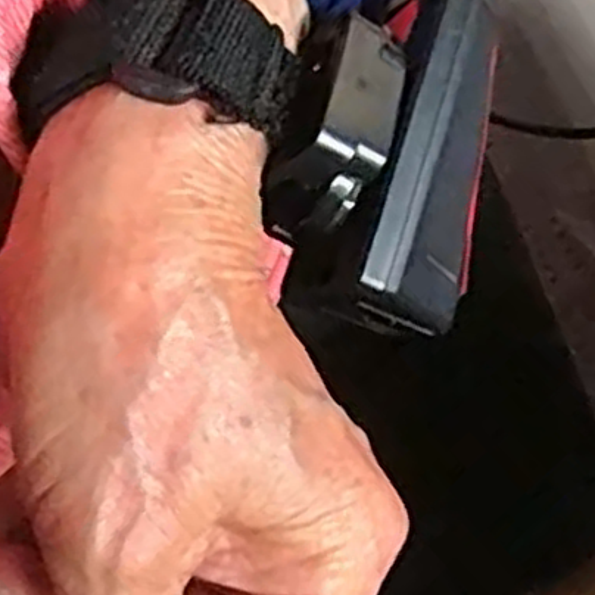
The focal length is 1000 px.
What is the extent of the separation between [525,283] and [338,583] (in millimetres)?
251

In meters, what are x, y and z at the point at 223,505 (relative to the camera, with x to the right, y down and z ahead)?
(-0.012, 0.034, 0.167)

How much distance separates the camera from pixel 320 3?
0.643 feet

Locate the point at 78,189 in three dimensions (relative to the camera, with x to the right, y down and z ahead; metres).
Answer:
(-0.036, -0.018, 0.164)

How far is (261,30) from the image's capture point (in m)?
0.178

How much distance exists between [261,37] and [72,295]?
0.188 ft

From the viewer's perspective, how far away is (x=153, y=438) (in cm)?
16.0

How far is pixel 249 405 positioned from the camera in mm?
166

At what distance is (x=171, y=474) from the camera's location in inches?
6.35

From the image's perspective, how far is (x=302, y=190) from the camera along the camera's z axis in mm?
186

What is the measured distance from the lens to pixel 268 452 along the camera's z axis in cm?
16.8

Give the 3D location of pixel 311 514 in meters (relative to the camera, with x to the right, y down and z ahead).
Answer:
(0.003, 0.037, 0.175)

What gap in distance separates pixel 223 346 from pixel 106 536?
3.5 cm

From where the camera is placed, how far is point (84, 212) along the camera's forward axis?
162 mm

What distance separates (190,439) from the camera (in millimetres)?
161
